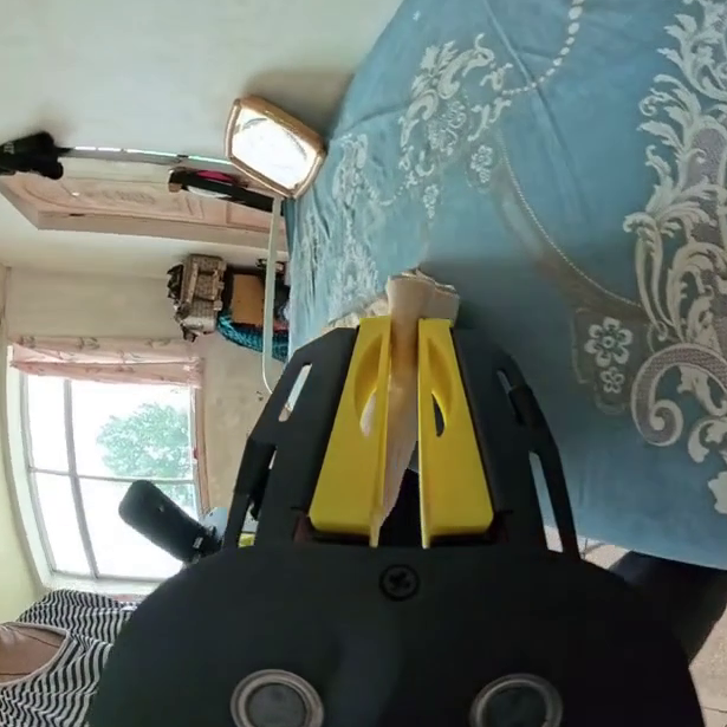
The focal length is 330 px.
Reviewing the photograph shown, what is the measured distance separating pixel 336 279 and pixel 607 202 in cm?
74.1

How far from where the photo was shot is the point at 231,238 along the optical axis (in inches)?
94.44

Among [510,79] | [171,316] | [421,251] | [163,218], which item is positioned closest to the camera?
[510,79]

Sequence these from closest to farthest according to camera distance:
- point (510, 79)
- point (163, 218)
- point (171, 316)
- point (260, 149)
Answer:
point (510, 79) < point (260, 149) < point (163, 218) < point (171, 316)

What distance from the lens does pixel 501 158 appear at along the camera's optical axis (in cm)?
33.4

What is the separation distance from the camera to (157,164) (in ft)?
4.20

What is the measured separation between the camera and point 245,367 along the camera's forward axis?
3682 mm

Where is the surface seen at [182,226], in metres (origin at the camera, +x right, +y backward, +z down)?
(-1.426, -2.237, -1.008)

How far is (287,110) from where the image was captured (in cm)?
98.9

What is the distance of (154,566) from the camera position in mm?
3366

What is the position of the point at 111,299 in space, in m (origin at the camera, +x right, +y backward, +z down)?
(-2.783, -3.048, -0.609)

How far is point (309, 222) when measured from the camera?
1199 mm

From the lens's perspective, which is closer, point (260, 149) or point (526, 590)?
point (526, 590)

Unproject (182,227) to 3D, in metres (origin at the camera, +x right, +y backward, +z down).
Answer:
(-1.425, -2.239, -0.999)

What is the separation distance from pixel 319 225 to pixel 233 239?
5.482ft

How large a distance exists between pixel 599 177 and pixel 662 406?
20.8cm

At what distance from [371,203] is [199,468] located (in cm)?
380.3

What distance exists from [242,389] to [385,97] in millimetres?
3507

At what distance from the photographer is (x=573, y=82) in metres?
0.22

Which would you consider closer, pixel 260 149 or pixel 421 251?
pixel 421 251

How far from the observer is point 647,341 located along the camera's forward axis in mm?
195

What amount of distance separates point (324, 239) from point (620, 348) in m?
0.95

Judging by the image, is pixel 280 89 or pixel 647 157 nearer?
pixel 647 157
